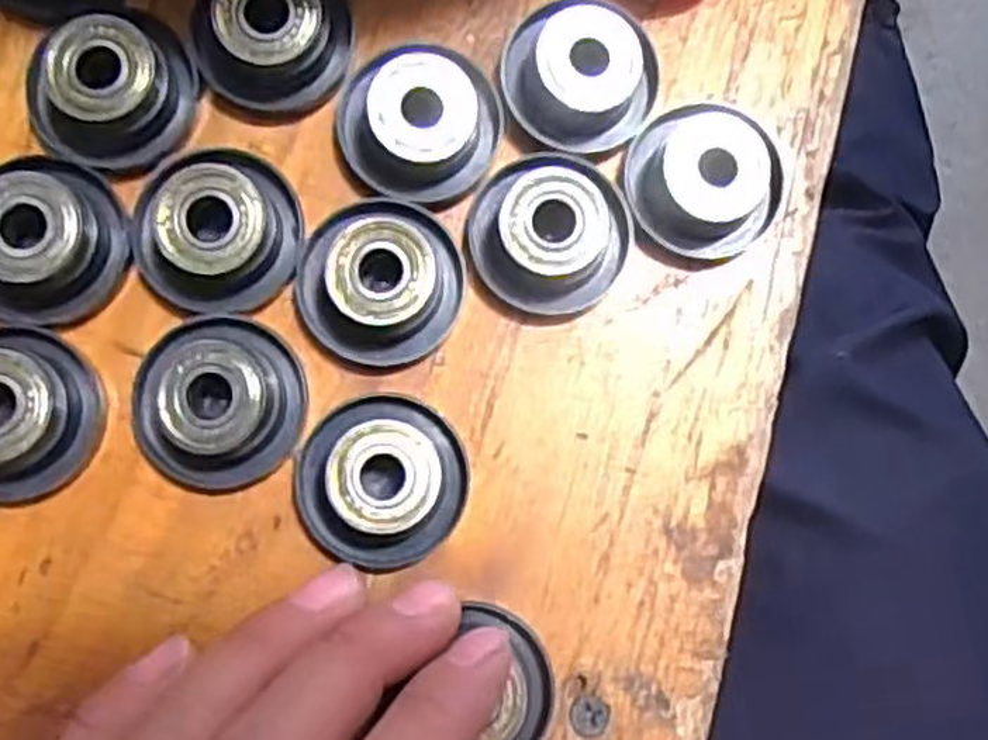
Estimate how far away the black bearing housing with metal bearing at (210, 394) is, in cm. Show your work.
Endpoints: (132, 402), (308, 402)
True span: about 3.3 cm
Span in pixels = 308 - 132 = 176 px
Focal length: about 980 px
Distance from the camera = focal length * true span / span in pixels = 980 * 3.3 / 176 = 18.4 cm
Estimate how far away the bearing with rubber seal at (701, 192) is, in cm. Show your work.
Endpoints: (621, 181), (782, 181)
True span: about 3.3 cm
Span in pixels = 782 - 621 = 161 px
Distance from the camera = focal length * true span / span in pixels = 980 * 3.3 / 161 = 20.1 cm
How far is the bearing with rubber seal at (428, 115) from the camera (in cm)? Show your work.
Endpoints: (334, 125), (501, 125)
True span: about 3.4 cm
Span in pixels = 501 - 334 = 167 px
Distance from the camera = focal length * true span / span in pixels = 980 * 3.4 / 167 = 20.0 cm
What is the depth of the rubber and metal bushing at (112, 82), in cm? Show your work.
Endpoints: (26, 91), (198, 91)
True span: about 3.4 cm
Span in pixels = 198 - 26 = 172 px
Distance from the camera = focal length * true span / span in pixels = 980 * 3.4 / 172 = 19.4 cm
